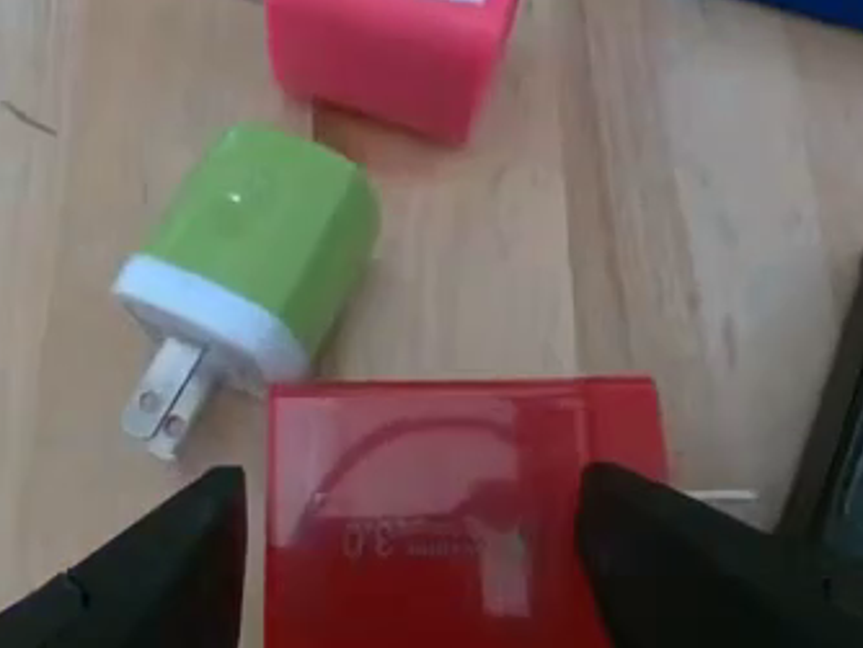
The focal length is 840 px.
Assuming grippers parked at each side edge of the image and the closer one picks things up, will the left gripper pick up the green plug at <257, 256>?
A. yes B. no
A. yes
Sliding the camera sideways to centre the green plug at <257, 256>, which way should it move, right or left?
A. right B. left
B. left
